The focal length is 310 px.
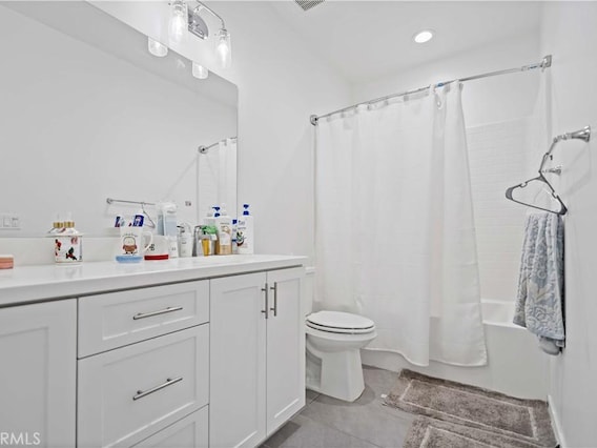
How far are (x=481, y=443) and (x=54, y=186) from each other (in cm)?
212

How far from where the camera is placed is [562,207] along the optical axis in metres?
1.37

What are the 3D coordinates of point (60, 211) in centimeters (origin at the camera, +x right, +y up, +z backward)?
(-88, 4, -115)

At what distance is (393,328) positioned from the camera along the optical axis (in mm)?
2221

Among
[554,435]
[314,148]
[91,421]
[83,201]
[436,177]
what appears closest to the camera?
[91,421]

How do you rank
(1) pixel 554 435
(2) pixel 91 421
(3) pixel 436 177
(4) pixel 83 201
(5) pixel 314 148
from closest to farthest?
(2) pixel 91 421
(4) pixel 83 201
(1) pixel 554 435
(3) pixel 436 177
(5) pixel 314 148

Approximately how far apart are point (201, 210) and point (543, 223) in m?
1.67

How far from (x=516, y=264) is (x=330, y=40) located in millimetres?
2242

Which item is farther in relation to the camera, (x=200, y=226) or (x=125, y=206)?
(x=200, y=226)

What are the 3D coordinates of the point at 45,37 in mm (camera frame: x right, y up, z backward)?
(-914, 674, -1122)

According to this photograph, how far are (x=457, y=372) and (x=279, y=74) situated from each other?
2.34 metres

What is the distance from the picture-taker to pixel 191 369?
3.33 ft

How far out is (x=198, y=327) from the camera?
1.03 metres

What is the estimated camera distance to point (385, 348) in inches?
88.8

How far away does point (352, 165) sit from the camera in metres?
2.44

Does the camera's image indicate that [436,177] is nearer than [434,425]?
No

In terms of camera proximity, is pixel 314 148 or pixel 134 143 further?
pixel 314 148

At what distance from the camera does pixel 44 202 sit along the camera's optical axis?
1.11 metres

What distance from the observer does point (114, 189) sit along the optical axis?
1311 millimetres

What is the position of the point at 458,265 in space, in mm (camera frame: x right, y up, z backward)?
(1011, -262, -1998)

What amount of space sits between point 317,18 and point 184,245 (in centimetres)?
181

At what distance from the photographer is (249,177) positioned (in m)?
1.94

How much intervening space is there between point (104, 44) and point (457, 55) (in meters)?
2.56
